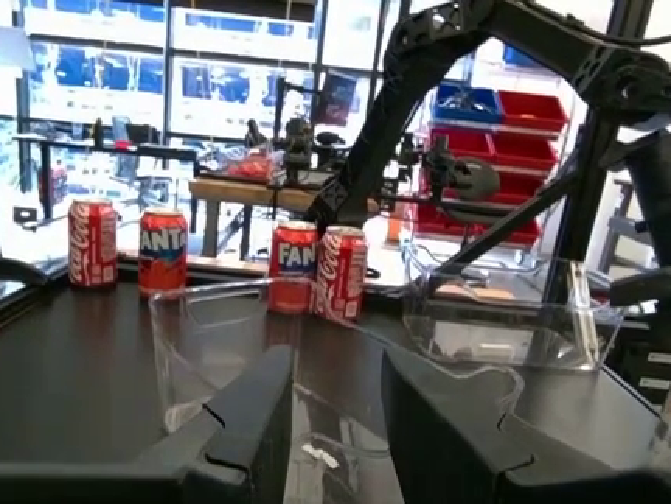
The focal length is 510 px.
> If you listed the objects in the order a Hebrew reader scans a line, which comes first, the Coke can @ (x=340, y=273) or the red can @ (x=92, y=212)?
The Coke can
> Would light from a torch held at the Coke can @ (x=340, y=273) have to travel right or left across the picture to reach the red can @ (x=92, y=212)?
Left
